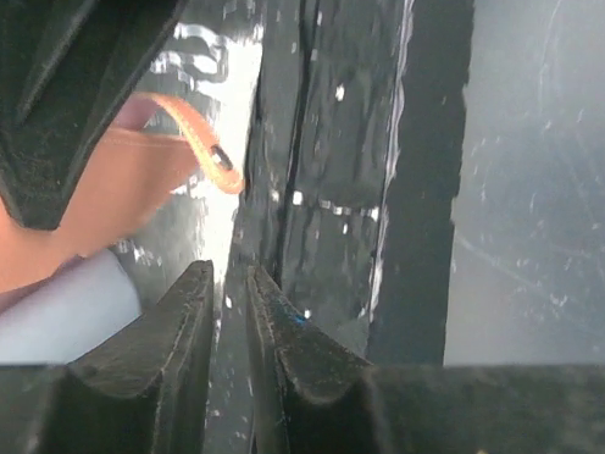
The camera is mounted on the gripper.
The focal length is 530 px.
Between point <553, 158> and point <336, 221>, the one that comes first in depth is point <336, 221>.
In camera coordinates, point <493, 154> has a depth of 394 millimetres.
In terms of distance to the camera, between point <34, 219> and point <198, 294> the larger belongs to point <34, 219>.
The segment joining point <271, 228> and point <34, 219> has a length of 203 millimetres.
Measured point to point, point <198, 294> and point <553, 158> are 369 millimetres apart.
